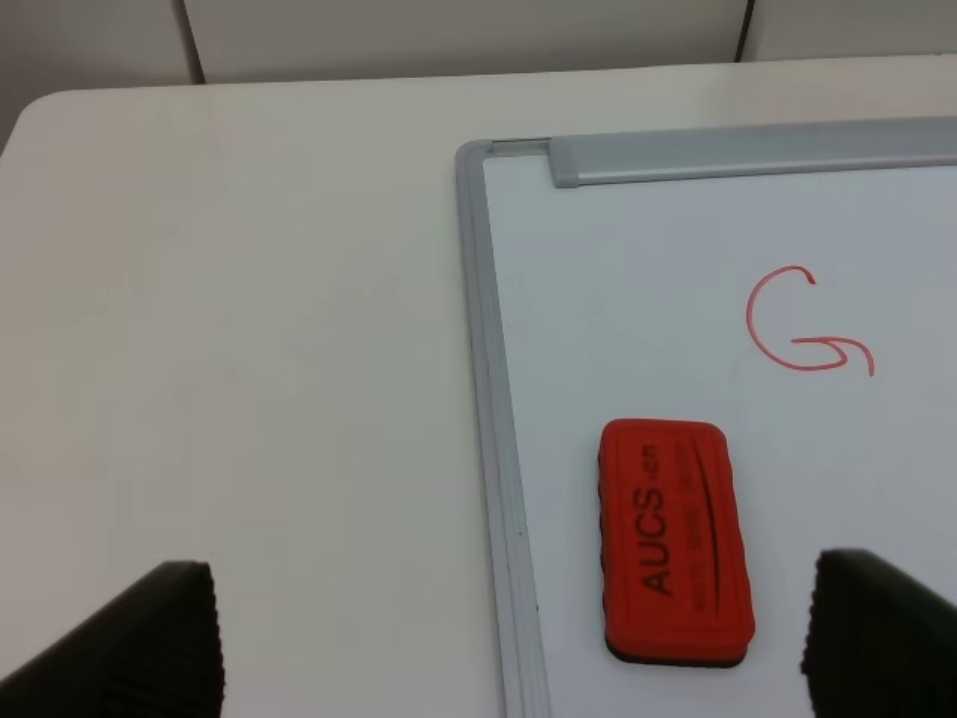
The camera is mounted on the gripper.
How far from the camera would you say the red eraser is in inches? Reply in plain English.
14.7 inches.
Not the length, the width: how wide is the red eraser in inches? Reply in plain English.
Close to 2.3 inches.
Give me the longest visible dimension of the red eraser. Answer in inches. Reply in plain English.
It's about 4.3 inches long.
